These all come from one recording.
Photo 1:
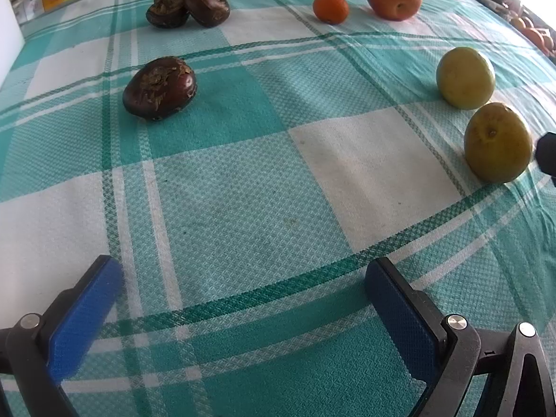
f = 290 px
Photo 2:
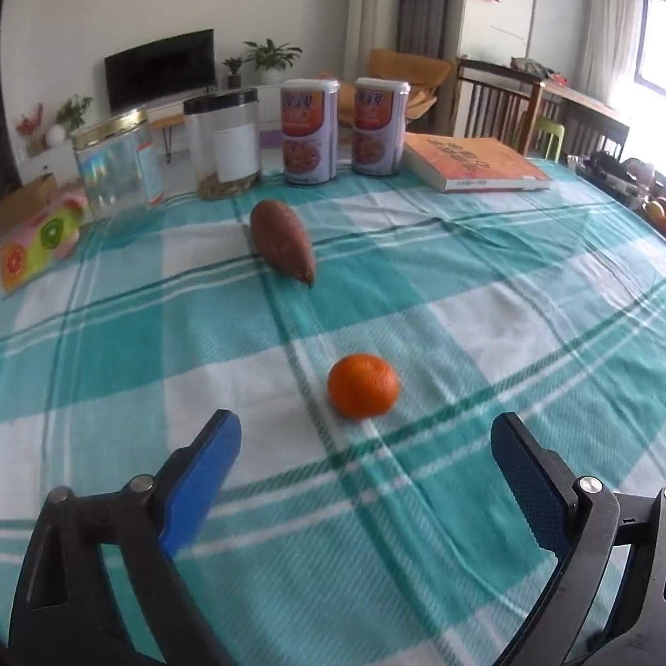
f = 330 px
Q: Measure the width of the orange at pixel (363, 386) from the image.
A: 3.5 cm
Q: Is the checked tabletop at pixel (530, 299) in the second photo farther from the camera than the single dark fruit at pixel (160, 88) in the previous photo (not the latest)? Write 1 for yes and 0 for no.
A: 1
